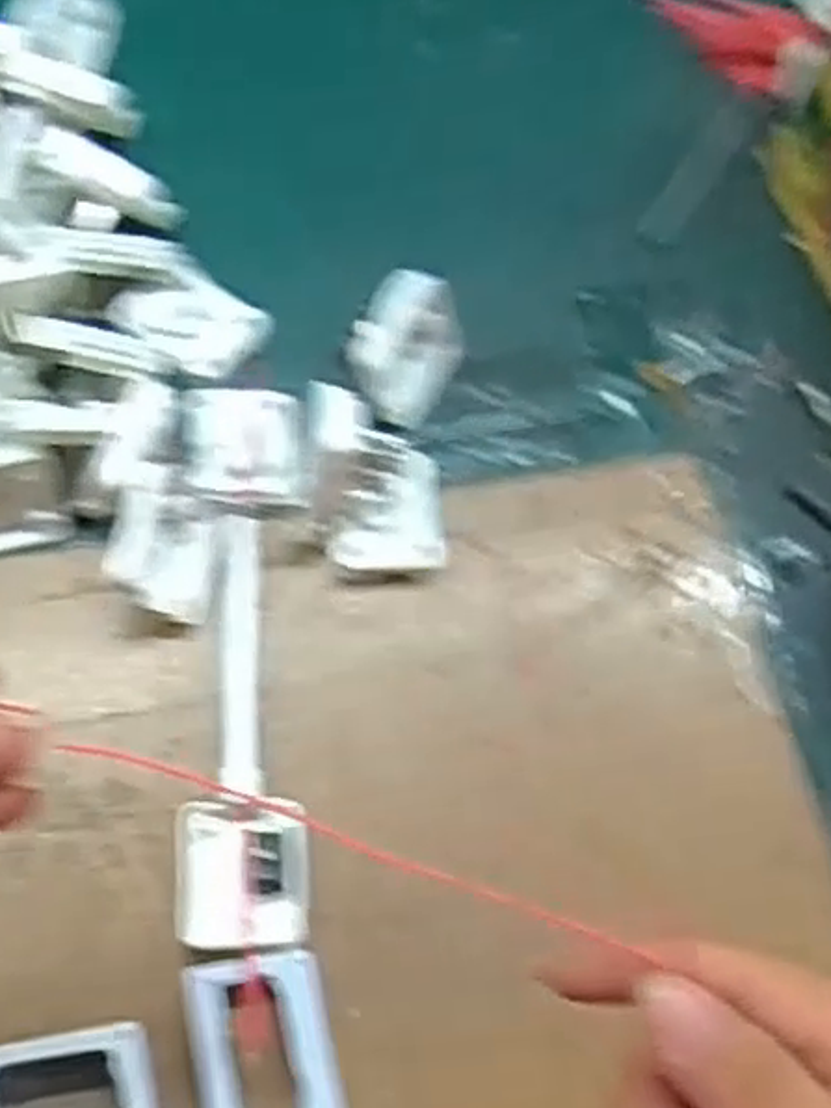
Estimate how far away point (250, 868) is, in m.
0.403
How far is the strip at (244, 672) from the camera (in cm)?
43.7
